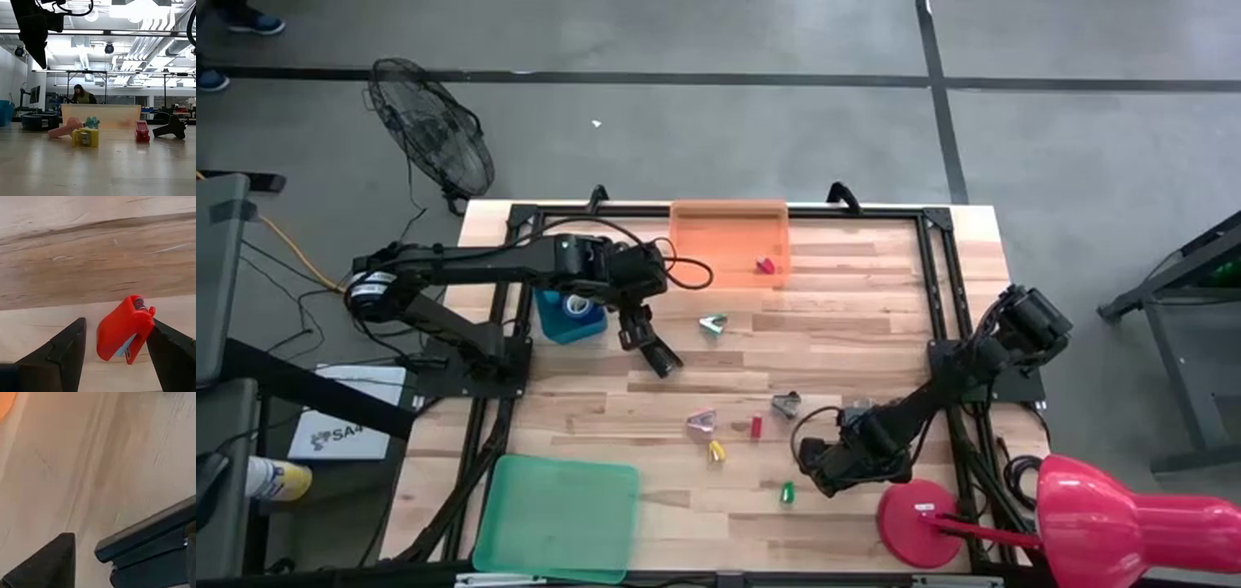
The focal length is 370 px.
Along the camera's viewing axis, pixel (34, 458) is 0.268 m out.
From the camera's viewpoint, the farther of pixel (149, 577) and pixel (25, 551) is pixel (25, 551).
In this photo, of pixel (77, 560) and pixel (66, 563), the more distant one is pixel (77, 560).
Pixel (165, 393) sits 0.257 m from the camera.
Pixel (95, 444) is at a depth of 0.262 m.
